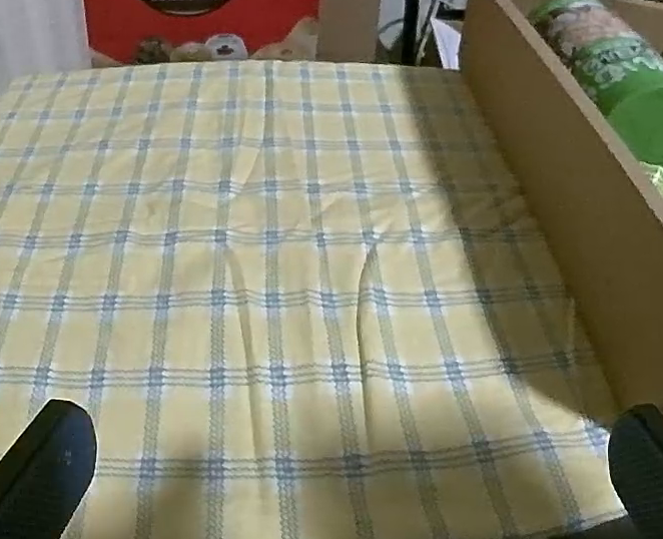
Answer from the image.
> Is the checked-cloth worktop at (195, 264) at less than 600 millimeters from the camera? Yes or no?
Yes
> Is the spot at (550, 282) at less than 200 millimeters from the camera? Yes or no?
No
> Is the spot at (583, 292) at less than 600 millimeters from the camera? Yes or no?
Yes
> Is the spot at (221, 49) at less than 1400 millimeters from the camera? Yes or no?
Yes
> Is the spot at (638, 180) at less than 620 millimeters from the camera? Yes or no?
Yes
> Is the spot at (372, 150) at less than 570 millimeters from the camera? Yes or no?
Yes
